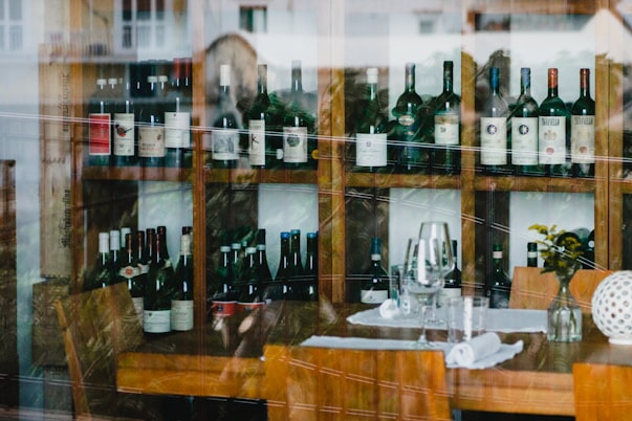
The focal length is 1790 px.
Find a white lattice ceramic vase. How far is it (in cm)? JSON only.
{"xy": [627, 307], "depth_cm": 380.8}
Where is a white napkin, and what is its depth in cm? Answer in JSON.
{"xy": [481, 352], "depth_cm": 375.7}
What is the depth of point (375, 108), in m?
4.41
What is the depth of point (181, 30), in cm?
442.8
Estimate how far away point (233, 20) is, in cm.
448.6
